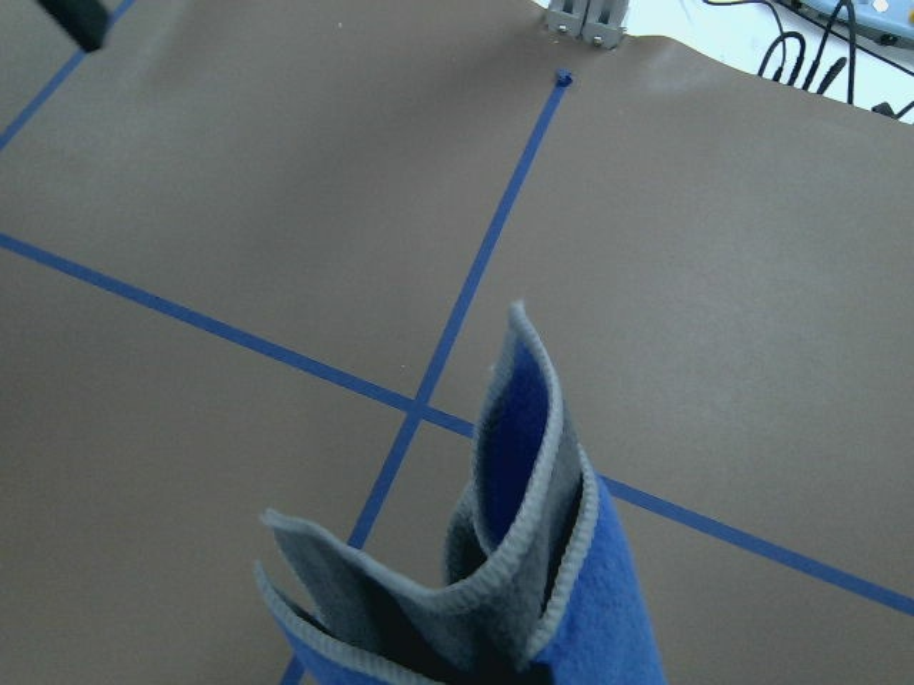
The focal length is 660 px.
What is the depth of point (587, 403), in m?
0.45
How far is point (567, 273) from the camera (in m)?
0.49
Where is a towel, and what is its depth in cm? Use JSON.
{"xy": [537, 602], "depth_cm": 14.4}
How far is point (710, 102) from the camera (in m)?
0.57
